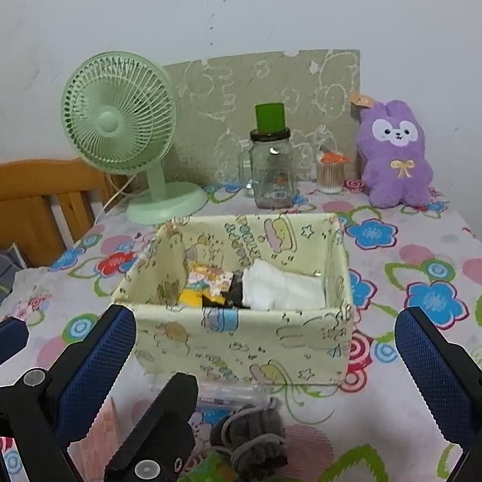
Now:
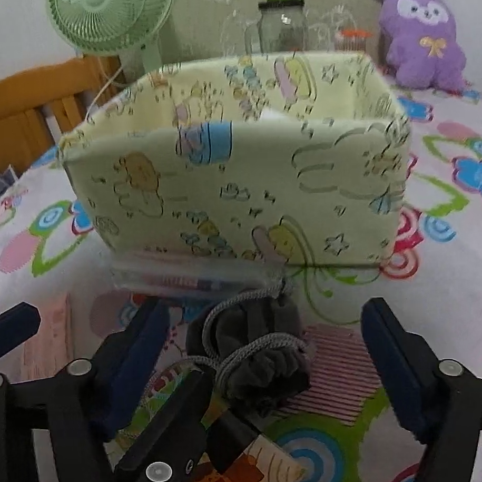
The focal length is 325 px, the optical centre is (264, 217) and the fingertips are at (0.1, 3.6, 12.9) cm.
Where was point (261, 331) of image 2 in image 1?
[258, 432]
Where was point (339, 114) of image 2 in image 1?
[312, 266]
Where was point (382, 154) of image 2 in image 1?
[334, 328]
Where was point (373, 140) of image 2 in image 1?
[327, 322]
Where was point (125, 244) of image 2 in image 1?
[157, 368]
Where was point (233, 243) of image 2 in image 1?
[236, 372]
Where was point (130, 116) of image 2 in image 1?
[154, 267]
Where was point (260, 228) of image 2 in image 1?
[255, 365]
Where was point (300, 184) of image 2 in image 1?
[281, 343]
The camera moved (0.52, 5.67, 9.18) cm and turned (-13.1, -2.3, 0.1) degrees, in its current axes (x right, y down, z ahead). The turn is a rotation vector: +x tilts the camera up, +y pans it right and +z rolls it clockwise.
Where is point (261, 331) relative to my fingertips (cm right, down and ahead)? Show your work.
Match in image 1: (258, 432)
Lens distortion: too large to triangulate
Estimated depth ≈ 13.4 cm
Right of the camera ≈ -0.1 cm
Down from the camera ≈ 4.9 cm
Offset = (right, down, depth) − fingertips = (-0.1, 4.9, 13.4) − (0.1, 3.6, 12.9) = (-0.2, 1.3, 0.5) cm
Between the fingers? maybe
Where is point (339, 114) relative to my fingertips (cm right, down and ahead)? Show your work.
Match in image 1: (312, 266)
Lens distortion: too large to triangulate
Estimated depth ≈ 27.0 cm
Right of the camera ≈ 6.6 cm
Down from the camera ≈ -9.1 cm
Offset = (right, down, depth) − fingertips = (6.6, -9.1, 27.0) − (0.1, 3.6, 12.9) = (6.5, -12.7, 14.1) cm
Between the fingers? no
